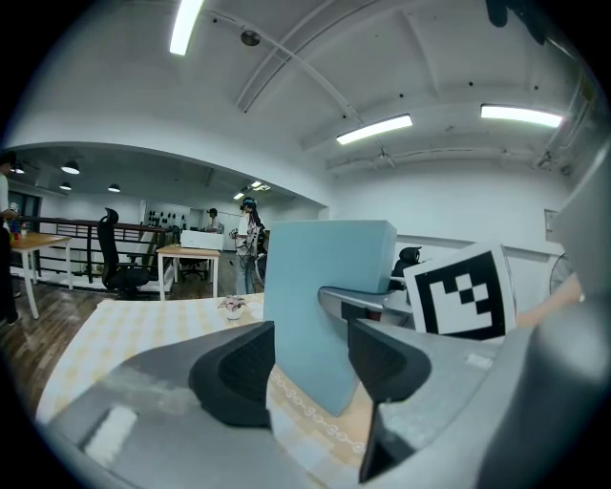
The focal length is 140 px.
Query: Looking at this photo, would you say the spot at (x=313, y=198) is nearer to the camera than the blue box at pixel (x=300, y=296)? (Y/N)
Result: N
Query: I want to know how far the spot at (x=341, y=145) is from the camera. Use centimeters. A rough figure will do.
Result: about 278 cm
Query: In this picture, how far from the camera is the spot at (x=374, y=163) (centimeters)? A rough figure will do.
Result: about 276 cm
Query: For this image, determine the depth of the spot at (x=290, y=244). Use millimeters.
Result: about 230 mm
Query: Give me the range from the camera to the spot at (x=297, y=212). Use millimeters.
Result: about 4875 mm
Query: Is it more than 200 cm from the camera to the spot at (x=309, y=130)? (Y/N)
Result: Y
